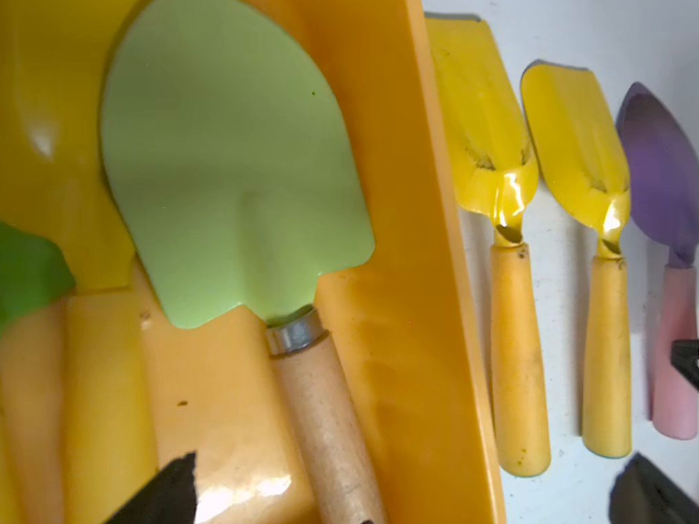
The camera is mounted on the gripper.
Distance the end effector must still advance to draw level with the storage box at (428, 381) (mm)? Roughly 51 mm
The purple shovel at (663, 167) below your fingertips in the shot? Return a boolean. False
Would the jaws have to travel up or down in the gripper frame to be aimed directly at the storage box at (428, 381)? Down
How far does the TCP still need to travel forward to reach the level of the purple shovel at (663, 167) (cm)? Roughly 19.7 cm
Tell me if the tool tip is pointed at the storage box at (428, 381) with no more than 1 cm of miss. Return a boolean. False
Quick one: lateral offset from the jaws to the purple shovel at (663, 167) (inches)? 6.0 in to the right
